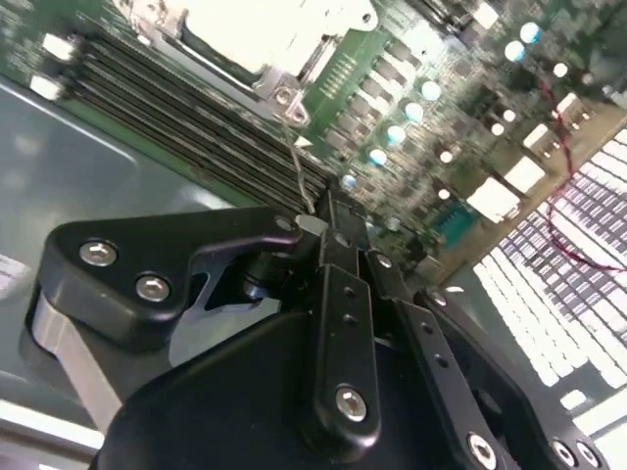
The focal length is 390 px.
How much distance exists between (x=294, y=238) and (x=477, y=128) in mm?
146

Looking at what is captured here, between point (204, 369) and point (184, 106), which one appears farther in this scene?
point (184, 106)

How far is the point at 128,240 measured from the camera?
3.16 inches

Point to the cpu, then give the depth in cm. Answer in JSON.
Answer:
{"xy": [303, 170], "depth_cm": 21.8}

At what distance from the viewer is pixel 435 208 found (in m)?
0.233

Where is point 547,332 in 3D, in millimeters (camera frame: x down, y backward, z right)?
(41, -157, 96)

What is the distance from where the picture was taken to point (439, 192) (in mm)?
217

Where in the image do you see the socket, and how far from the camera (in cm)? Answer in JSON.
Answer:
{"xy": [260, 29], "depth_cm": 17.5}

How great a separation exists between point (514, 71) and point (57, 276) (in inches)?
8.37

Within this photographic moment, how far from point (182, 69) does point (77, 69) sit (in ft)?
0.157

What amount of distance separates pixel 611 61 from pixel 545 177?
2.41 inches

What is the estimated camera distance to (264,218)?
0.368ft

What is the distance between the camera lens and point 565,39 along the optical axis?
18.7 cm

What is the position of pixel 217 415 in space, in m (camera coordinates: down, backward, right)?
(0.028, -0.060, -0.015)

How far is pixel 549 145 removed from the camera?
19.7 cm

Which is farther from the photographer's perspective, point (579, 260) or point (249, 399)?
point (579, 260)

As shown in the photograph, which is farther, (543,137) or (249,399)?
(543,137)

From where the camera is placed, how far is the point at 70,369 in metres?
0.073

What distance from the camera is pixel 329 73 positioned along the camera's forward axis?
0.192m
